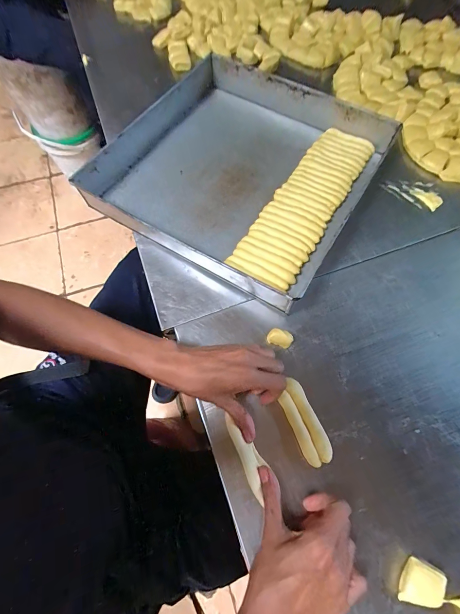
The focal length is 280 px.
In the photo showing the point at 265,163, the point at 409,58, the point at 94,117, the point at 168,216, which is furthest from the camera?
the point at 94,117

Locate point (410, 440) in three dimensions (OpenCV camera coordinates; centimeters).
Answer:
(22.8, 16.9, 36.0)

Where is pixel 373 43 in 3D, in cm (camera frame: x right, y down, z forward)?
(34.0, -62.4, 67.5)

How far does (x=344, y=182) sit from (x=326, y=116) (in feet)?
0.514

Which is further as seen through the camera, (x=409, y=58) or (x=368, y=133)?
(x=409, y=58)

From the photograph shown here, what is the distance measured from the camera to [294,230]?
1.510 feet

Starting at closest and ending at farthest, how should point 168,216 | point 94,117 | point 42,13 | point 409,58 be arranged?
point 168,216 < point 409,58 < point 42,13 < point 94,117

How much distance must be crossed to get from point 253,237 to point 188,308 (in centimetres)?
15.3

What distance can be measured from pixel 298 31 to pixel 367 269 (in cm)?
66.8

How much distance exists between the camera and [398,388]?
38.4 centimetres

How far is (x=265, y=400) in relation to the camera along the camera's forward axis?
356mm

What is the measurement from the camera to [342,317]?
41.9 cm

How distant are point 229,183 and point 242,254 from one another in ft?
0.564

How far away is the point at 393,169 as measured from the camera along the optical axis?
0.525 metres

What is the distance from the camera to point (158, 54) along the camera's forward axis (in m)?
0.743

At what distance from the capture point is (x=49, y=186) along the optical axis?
63.18 inches

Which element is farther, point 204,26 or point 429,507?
point 204,26

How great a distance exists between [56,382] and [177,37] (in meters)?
0.810

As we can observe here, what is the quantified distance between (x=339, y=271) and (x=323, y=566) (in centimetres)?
35.8

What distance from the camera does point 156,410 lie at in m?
1.170

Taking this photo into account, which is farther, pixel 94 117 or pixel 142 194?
pixel 94 117

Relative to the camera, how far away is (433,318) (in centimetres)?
42.0

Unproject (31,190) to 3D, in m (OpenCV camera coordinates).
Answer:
(-1.112, -0.649, 1.592)
